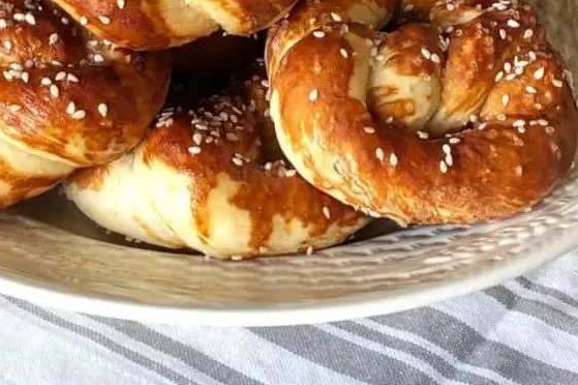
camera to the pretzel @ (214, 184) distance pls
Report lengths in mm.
~556 mm
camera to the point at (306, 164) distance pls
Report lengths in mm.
~552 mm
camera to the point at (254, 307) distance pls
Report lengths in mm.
~524 mm
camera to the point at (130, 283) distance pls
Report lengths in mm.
~539 mm
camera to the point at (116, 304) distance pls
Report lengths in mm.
~522 mm
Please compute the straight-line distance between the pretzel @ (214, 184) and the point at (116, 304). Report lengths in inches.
~2.2 in
